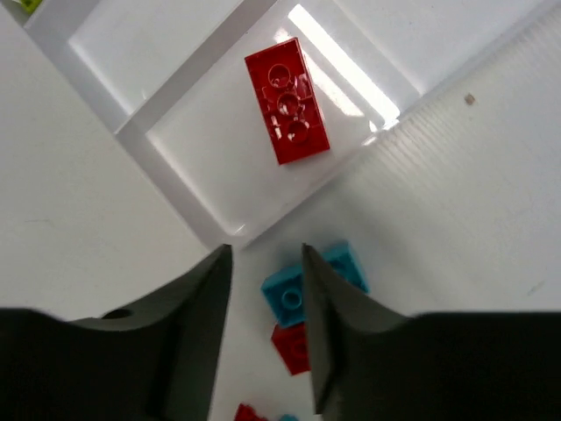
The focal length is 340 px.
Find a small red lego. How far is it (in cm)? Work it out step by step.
Pixel: (279, 74)
Edge pixels: (270, 47), (306, 156)
Size in the image = sqrt((306 - 270)^2 + (156 - 47)^2) = 115 px
Real size ≈ 6.3 cm
Depth = focal length * real size / size in the image = 340 * 6.3 / 115 = 18.6 cm
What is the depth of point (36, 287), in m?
0.286
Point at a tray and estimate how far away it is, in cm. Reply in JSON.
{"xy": [156, 66], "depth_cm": 22.4}
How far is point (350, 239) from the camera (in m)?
0.231
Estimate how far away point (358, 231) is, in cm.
22.9
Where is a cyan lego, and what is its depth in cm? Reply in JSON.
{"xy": [281, 288], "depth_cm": 22.7}
